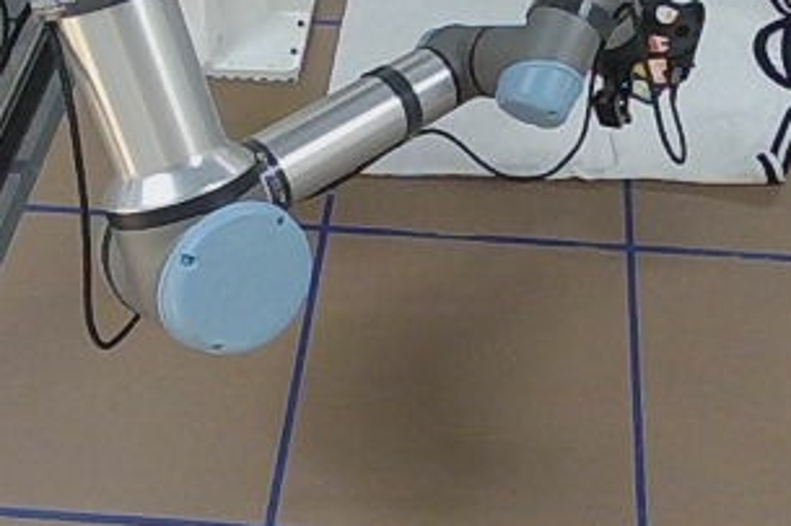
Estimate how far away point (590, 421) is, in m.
1.095
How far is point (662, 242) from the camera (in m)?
1.248
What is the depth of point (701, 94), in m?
1.394
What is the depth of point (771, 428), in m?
1.090
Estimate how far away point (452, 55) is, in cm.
97.9
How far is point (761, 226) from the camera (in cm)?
126.1
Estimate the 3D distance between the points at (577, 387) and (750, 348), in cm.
21.9
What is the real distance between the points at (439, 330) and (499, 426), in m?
0.144
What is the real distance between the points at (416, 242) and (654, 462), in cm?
41.0
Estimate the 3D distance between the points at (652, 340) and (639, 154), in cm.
29.0
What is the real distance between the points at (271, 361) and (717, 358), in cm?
53.3
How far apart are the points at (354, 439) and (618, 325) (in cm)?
35.1
